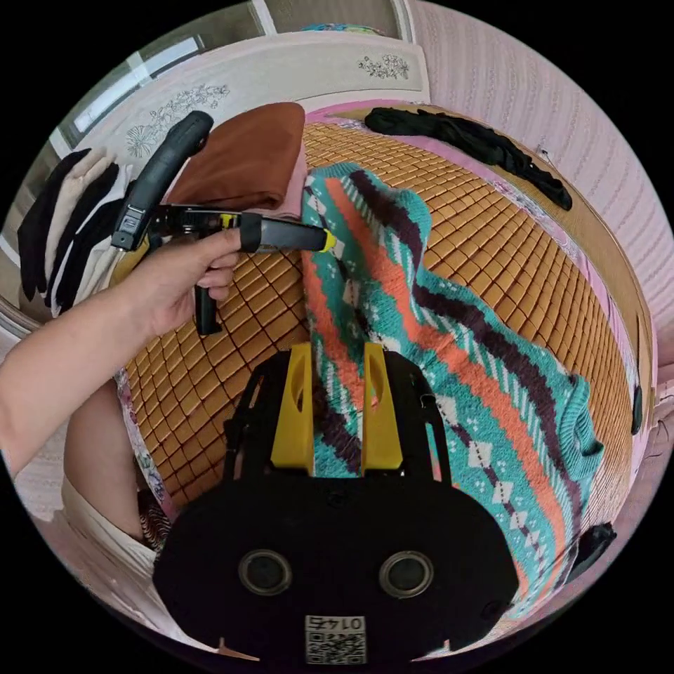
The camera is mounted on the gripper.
<question>How much extra distance from the camera does point [357, 407] have compared with point [392, 378]? No need to be exact. Don't use digits.</question>
<answer>seventy-four millimetres</answer>
<question>Estimate the distance that separates point [169, 441] and point [407, 444]. No need to be exact. Don't use digits.</question>
<answer>two hundred seventy-four millimetres</answer>
<question>which is deeper point [189, 403] or point [407, 444]</question>
<answer>point [189, 403]</answer>
<question>Is point [281, 319] in excess of 120 millimetres from the lens? Return a boolean.</question>
<answer>true</answer>
<question>Say the depth of point [225, 190]. No need to be exact. Don't use digits.</question>
<answer>one hundred seventy-six millimetres</answer>
